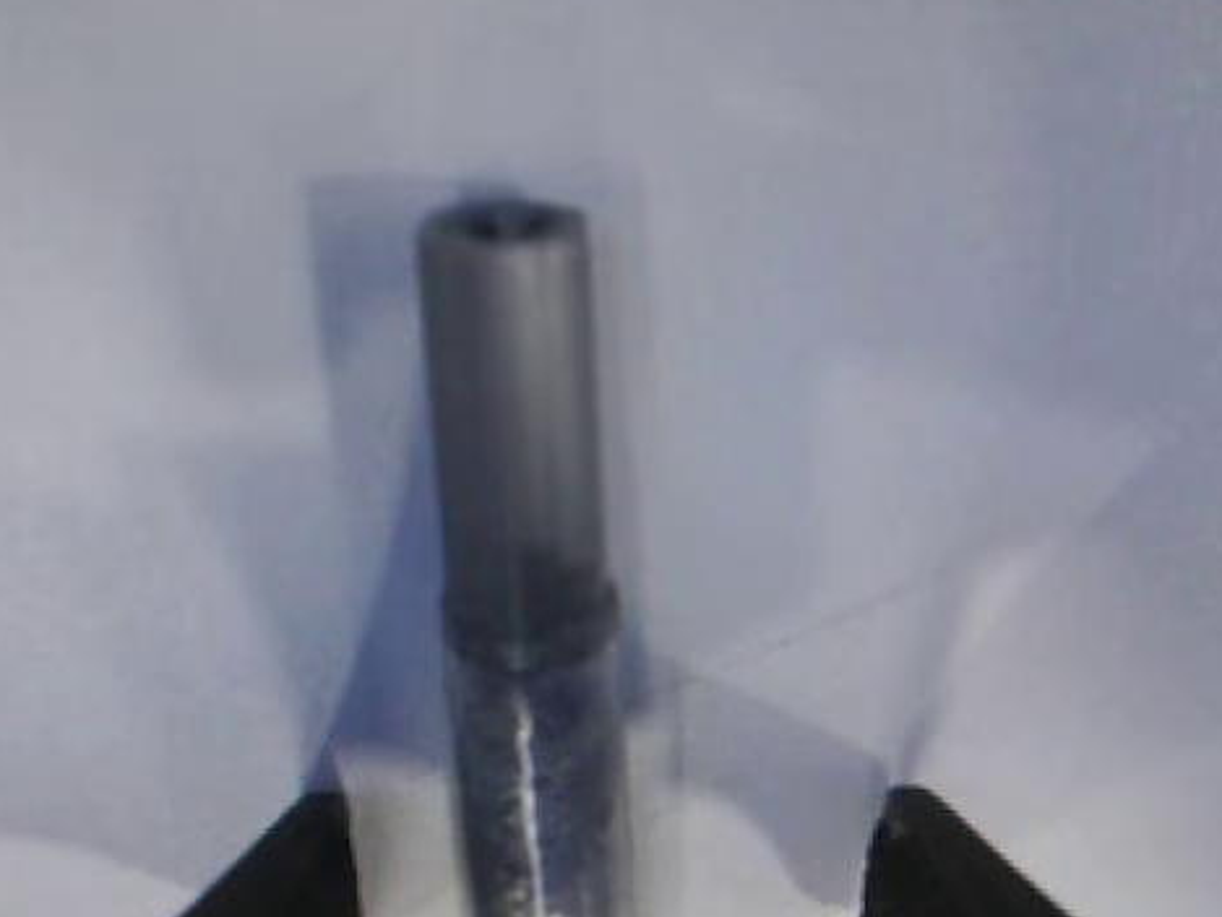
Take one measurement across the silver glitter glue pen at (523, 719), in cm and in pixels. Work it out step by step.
Physical span ≈ 1.5 cm
Edges: (450, 725), (619, 713)
Apparent span = √((619 − 450)² + (725 − 713)²) = 169 px
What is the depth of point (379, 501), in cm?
10.2
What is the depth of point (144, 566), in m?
0.105
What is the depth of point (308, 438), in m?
0.100
